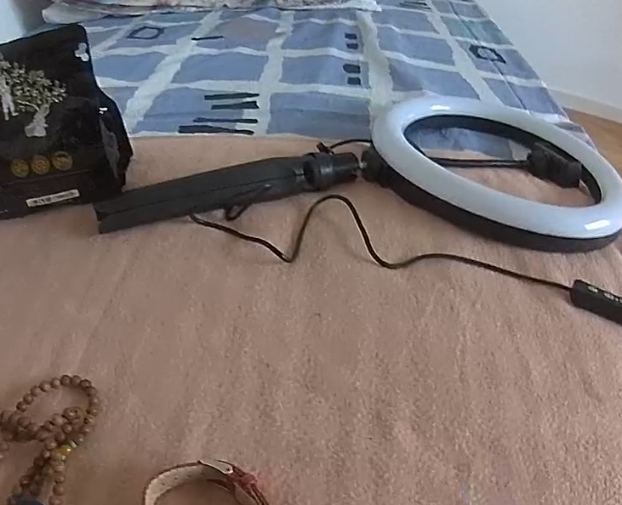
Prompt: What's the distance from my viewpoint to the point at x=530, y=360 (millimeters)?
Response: roughly 300 mm

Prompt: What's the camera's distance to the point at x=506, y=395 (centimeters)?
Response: roughly 27.9 cm

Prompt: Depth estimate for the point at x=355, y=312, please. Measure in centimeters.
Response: roughly 32.3 cm

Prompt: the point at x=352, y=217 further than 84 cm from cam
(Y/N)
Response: N

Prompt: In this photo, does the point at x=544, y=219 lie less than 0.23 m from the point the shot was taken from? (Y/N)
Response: N

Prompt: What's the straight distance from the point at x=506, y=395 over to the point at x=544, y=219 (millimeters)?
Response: roughly 155 mm

